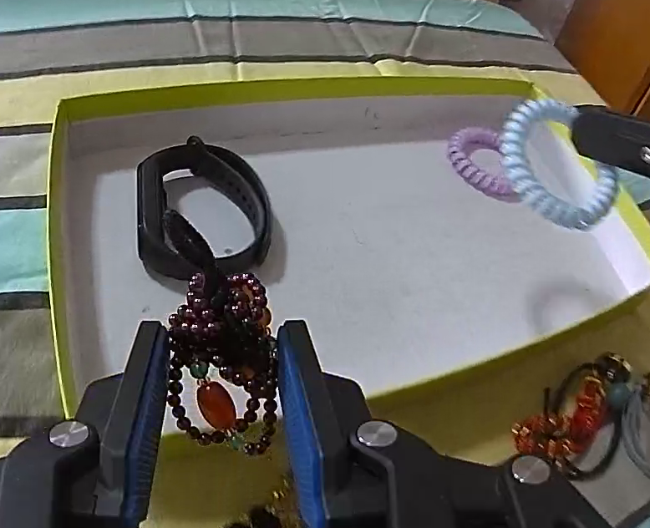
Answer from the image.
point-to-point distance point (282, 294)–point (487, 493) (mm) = 133
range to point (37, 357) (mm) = 156
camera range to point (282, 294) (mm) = 198
